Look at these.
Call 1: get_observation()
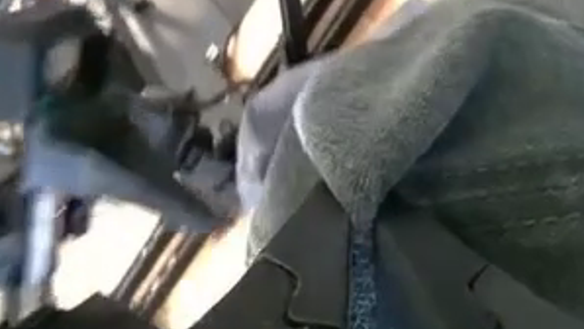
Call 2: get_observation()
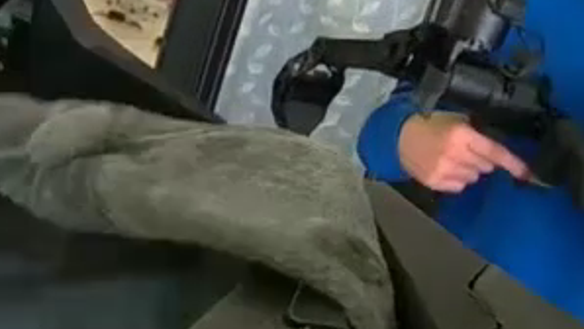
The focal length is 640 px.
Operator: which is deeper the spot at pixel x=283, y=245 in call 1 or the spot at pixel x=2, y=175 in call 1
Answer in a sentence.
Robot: Of the spot at pixel x=283, y=245 in call 1 and the spot at pixel x=2, y=175 in call 1, the one sitting further away is the spot at pixel x=2, y=175 in call 1.
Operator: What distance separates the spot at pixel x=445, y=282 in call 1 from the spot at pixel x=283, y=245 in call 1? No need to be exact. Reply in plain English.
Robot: Straight-line distance, the spot at pixel x=445, y=282 in call 1 to the spot at pixel x=283, y=245 in call 1: 21 mm.
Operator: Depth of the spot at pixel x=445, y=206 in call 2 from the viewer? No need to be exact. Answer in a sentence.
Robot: From the lens, the spot at pixel x=445, y=206 in call 2 is about 826 mm away.
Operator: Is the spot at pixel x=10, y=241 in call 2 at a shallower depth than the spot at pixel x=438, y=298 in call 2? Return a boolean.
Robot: False
